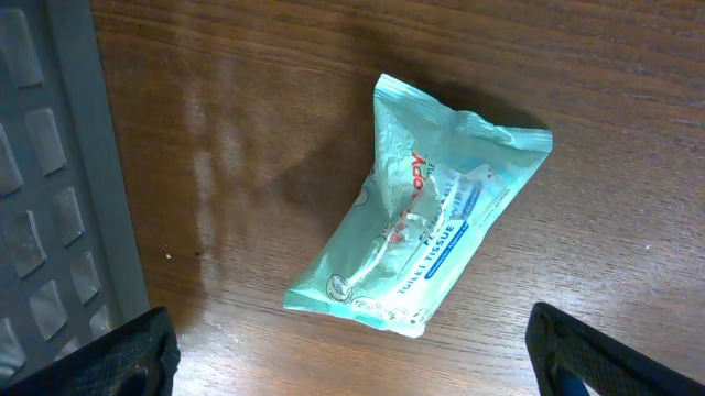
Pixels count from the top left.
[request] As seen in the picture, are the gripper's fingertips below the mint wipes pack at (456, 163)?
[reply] Yes.
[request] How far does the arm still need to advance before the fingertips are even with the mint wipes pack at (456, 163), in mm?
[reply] The mint wipes pack lies ahead of the gripper tips, along the gripper axis, by 65 millimeters.
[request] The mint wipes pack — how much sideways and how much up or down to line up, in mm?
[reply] The horizontal and vertical correction to target the mint wipes pack is 42 millimeters to the right and 21 millimeters up.
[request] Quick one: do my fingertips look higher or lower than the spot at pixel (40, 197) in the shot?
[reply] In the shot, the fingertips appear lower than the spot at pixel (40, 197).
